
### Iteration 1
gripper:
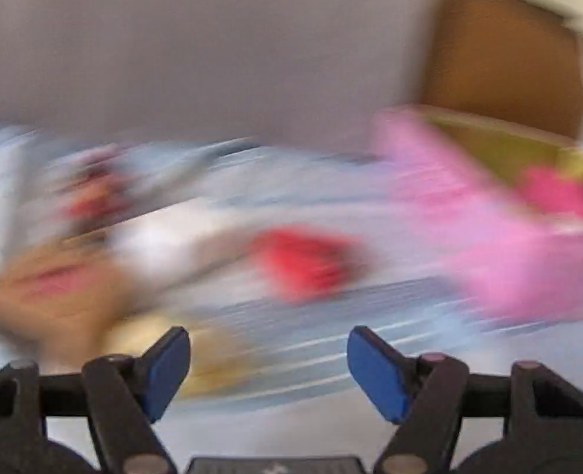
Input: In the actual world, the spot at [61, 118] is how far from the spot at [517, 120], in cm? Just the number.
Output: 56.4
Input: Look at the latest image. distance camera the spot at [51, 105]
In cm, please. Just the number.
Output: 40.3

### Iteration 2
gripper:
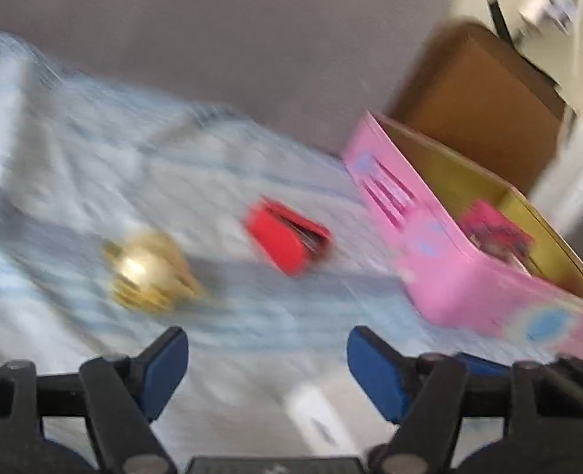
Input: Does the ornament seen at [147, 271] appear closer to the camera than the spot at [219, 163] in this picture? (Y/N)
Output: Y
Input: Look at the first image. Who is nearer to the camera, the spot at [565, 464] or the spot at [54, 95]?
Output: spot at [565, 464]

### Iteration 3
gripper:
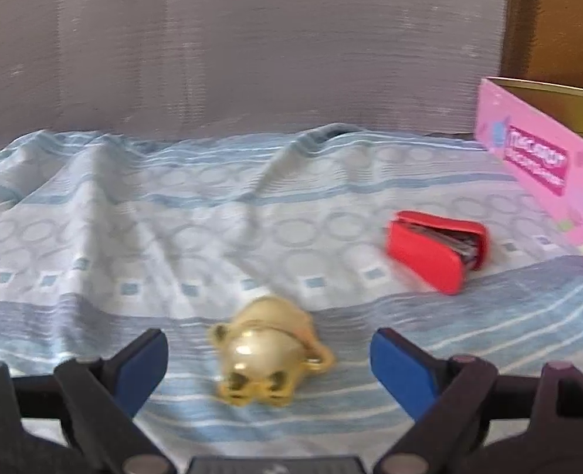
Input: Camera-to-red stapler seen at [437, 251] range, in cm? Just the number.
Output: 22.3

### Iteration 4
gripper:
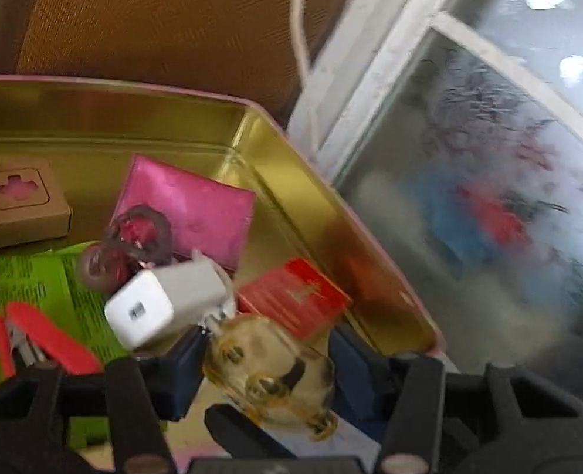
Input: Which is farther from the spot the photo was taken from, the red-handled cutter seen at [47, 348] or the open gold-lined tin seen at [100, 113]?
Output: open gold-lined tin
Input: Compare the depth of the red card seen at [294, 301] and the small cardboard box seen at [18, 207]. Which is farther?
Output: red card
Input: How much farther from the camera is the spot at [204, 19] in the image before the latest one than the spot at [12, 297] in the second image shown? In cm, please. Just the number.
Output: 21.3
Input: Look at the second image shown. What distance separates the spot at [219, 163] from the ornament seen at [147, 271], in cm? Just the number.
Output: 19.7
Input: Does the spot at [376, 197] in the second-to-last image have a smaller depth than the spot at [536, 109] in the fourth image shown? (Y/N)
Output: Y
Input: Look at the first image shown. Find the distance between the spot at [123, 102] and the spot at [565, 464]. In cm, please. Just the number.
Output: 46.6
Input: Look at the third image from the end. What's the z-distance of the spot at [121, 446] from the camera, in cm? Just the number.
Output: 6.4
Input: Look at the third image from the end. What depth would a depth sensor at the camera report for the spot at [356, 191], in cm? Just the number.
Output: 48.5
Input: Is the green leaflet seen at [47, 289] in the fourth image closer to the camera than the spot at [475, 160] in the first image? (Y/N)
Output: Y
